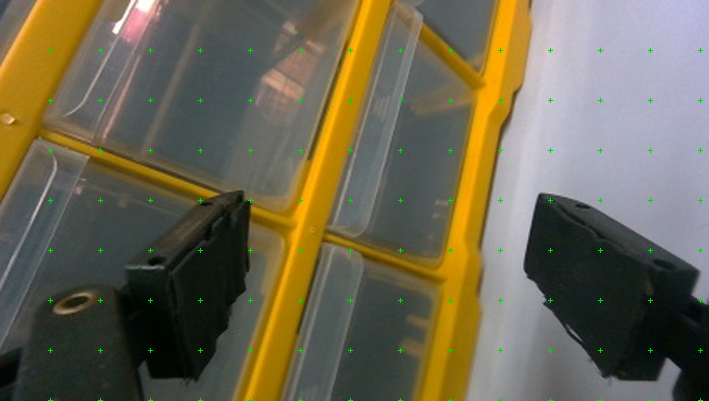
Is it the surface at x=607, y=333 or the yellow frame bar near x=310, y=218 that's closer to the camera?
surface at x=607, y=333
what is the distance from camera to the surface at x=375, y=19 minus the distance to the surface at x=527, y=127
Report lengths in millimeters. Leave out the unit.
-49
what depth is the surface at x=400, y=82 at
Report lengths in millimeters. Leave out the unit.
168
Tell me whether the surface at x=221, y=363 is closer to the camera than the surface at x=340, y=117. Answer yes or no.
yes
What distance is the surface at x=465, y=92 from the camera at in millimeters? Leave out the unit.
218
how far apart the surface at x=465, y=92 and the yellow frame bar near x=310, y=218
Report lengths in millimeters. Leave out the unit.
133
